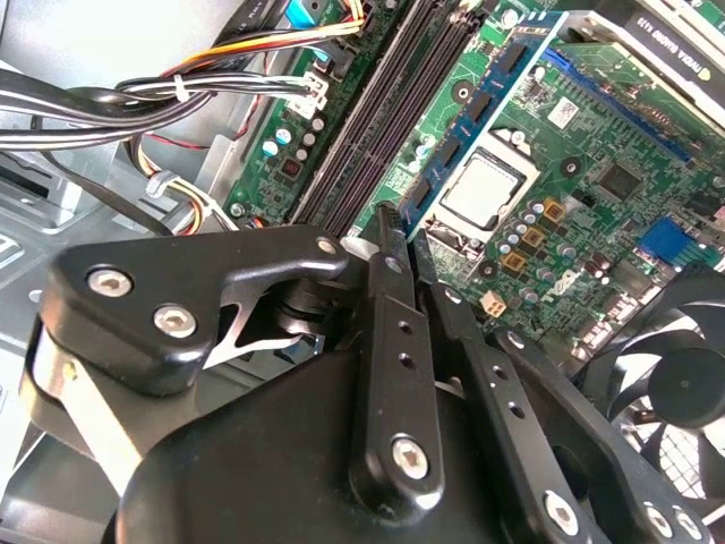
Query: I'm trying to figure out how much farther back the point at 491,129 is than the point at 32,411. Any idea? Reply in plain English.
Result: About 6.1 inches.
Query: Need the farther of the point at 556,142 and the point at 332,254 from the camera. Reply in plain English.
Result: The more distant is the point at 556,142.
Query: The point at 206,205 and the point at 267,363: how much farther off is the second one? Reply in plain English.
Result: Just about 3.0 inches.
Query: What is the depth value of the point at 531,473? Reply in plain English.
Result: Around 2.8 inches.
